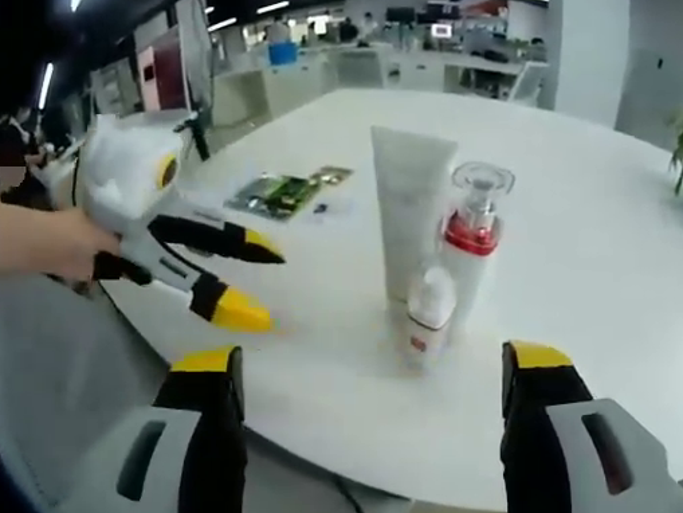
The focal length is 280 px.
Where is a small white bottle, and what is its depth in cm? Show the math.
Pixel: (432, 298)
Edge pixels: (406, 311), (452, 316)
Span in pixels = √((452 - 406)² + (316 - 311)²) = 46 px
Physical span ≈ 3.1 cm
Depth = focal length · physical span / span in pixels = 280 · 3.1 / 46 = 18.9 cm
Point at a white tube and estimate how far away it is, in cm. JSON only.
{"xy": [411, 161], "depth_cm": 18.0}
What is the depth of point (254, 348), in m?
0.256
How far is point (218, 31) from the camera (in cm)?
368.5
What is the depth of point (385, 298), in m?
0.302
